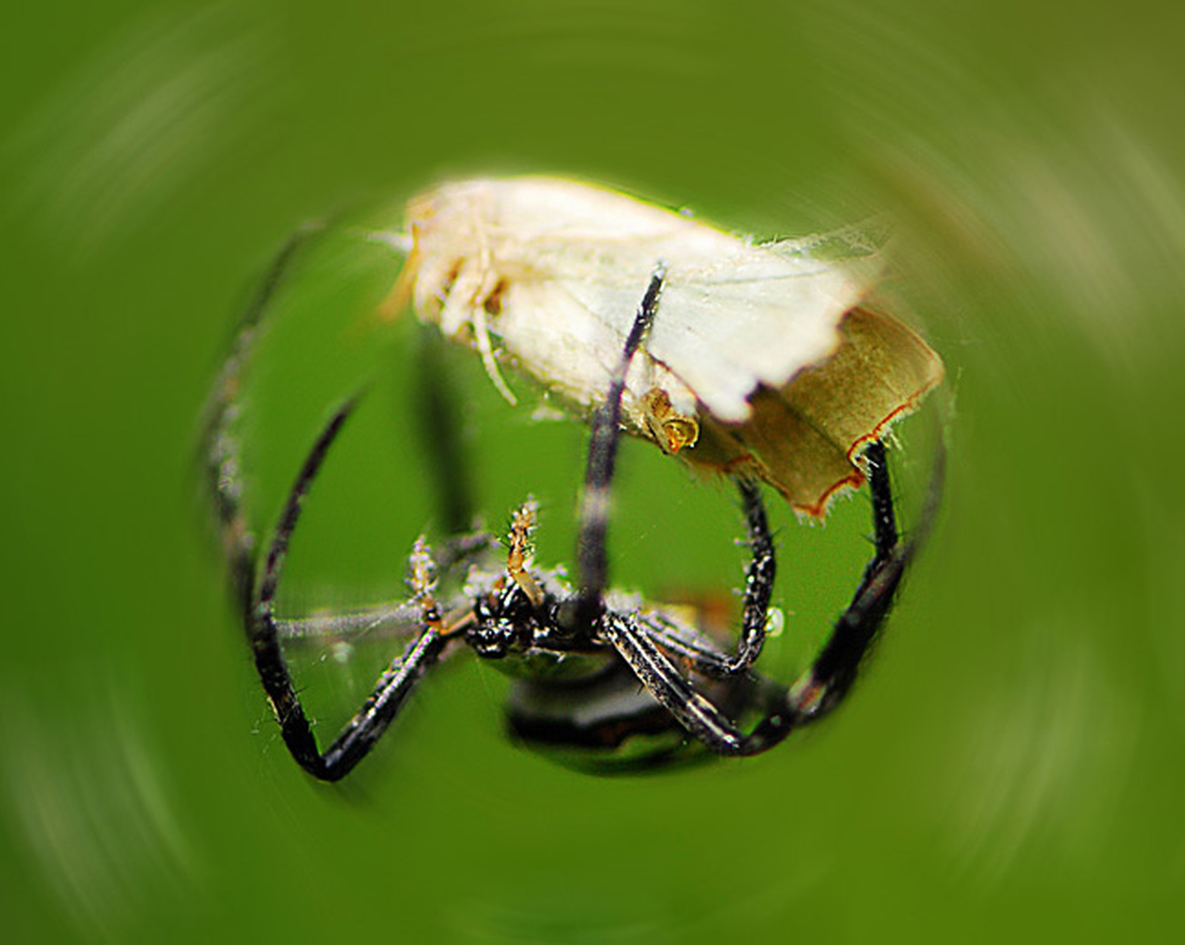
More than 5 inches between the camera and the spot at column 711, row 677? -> no
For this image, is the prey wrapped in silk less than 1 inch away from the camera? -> no
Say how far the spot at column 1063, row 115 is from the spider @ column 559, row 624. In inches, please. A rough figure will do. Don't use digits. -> one inch
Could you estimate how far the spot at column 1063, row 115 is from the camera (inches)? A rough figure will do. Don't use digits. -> three inches
